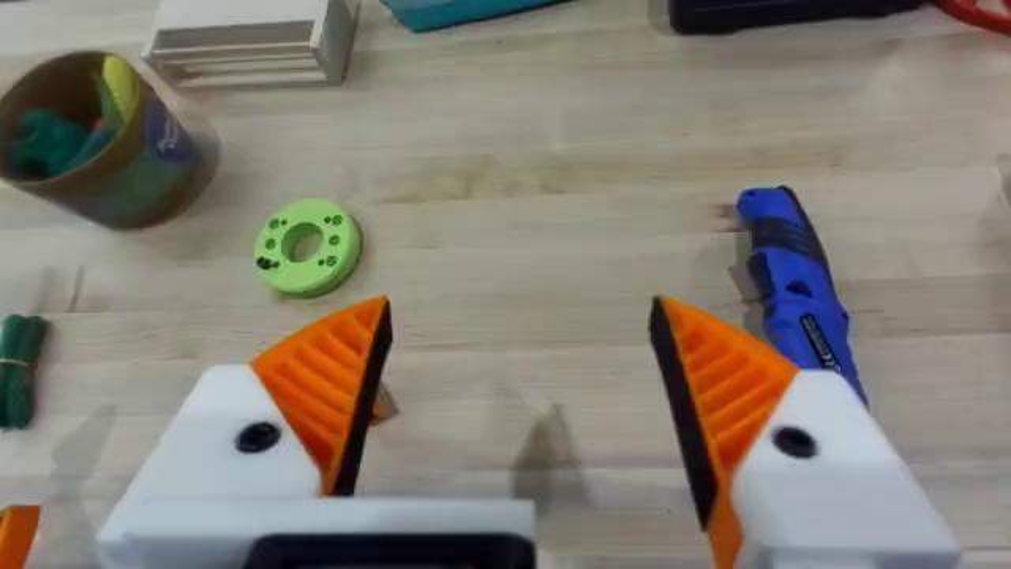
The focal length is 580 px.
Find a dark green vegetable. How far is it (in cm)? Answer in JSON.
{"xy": [19, 372], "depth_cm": 48.7}
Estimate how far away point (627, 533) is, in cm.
39.5
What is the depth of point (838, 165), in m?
0.476
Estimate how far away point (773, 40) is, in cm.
53.1
